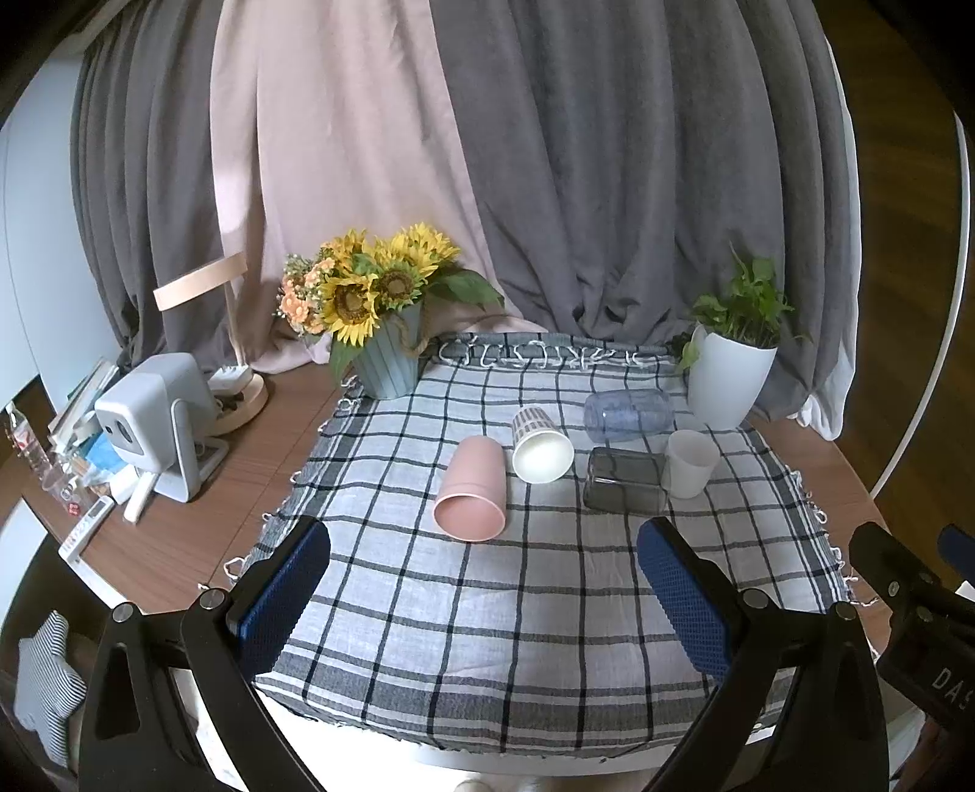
Operator: Looking from the camera, where would a wedge on the pink cup at column 462, row 515 stop it from drifting sideways into the white cup at column 692, row 452, left or right?
Robot: right
Operator: Is the white cup at column 692, row 452 closer to the image's left edge than to its right edge?
Robot: no
